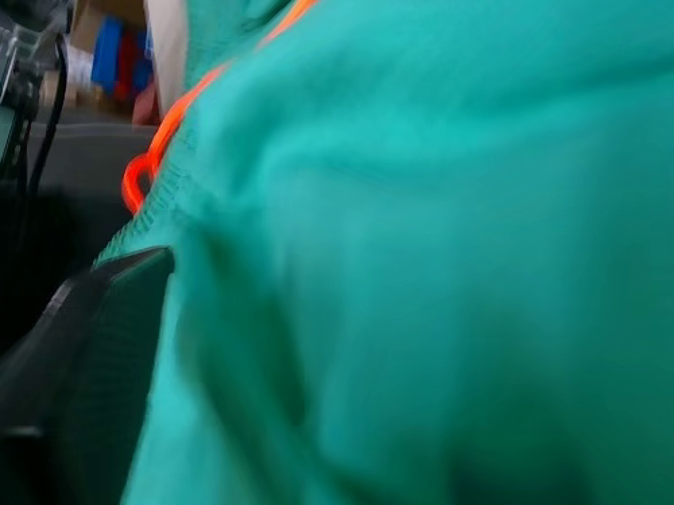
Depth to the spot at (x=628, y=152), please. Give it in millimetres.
Roughly 98 mm.
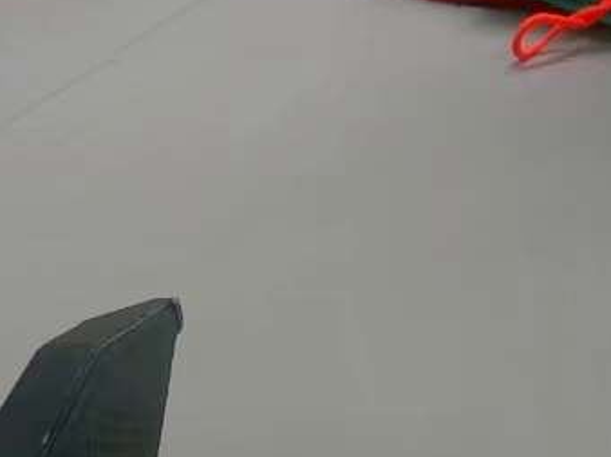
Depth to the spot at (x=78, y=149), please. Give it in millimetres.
Roughly 373 mm.
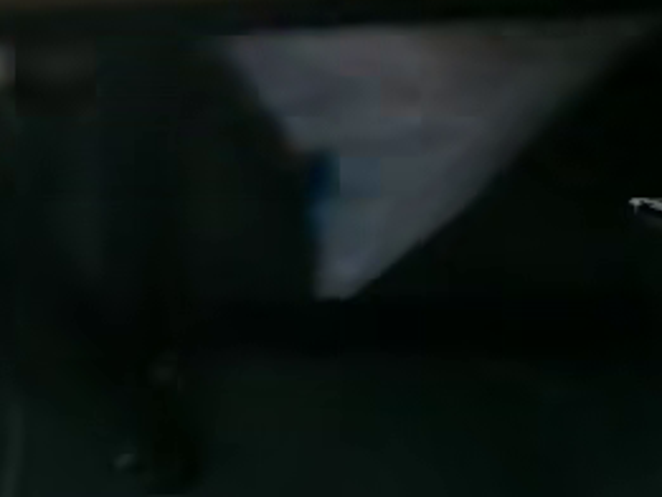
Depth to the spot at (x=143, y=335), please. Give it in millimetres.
Roughly 790 mm.
